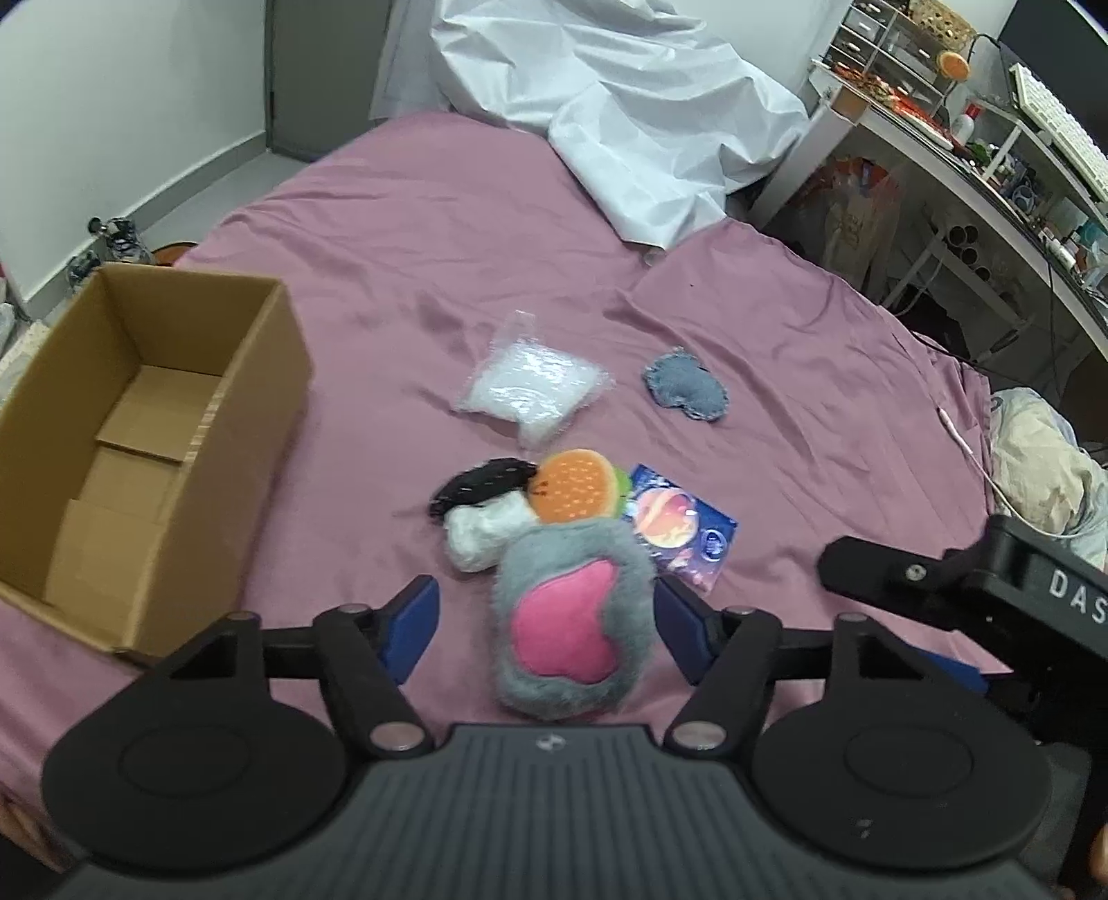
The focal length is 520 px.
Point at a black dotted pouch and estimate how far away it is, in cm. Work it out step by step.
Position in the image: (478, 482)
Opposite edges: (429, 503), (537, 466)
Apparent size = √((537 - 429)² + (503 - 466)²) = 114 px
Real size ≈ 5.7 cm
Depth = focal length · real size / apparent size = 520 · 5.7 / 114 = 26.0 cm
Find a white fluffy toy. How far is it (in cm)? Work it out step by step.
Position in the image: (485, 530)
Opposite edges: (445, 545), (537, 520)
Apparent size = √((537 - 445)² + (545 - 520)²) = 95 px
Real size ≈ 4.4 cm
Depth = focal length · real size / apparent size = 520 · 4.4 / 95 = 24.1 cm
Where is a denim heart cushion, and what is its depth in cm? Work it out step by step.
Position in the image: (686, 388)
Opposite edges: (656, 359), (714, 421)
Apparent size = √((714 - 656)² + (421 - 359)²) = 85 px
Real size ≈ 5.9 cm
Depth = focal length · real size / apparent size = 520 · 5.9 / 85 = 36.1 cm
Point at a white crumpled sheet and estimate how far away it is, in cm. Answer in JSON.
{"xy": [610, 104], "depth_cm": 54.8}
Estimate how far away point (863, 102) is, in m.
0.38
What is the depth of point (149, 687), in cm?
5.7
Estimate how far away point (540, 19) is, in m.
0.53
